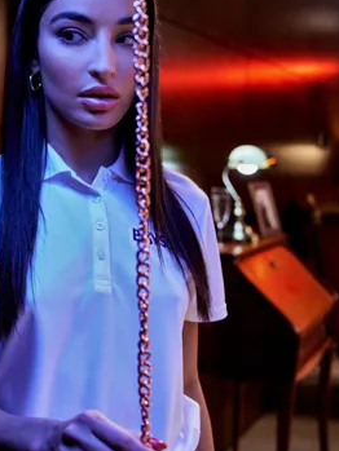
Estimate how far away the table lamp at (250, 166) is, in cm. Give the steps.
Opposite edges: (256, 145), (233, 241)
True size ≈ 36.1 cm
Size in pixels = √((256 - 233)² + (241 - 145)²) = 99 px
Focal length ≈ 670 px
Depth = focal length · true size / size in pixels = 670 · 36.1 / 99 = 244.3 cm
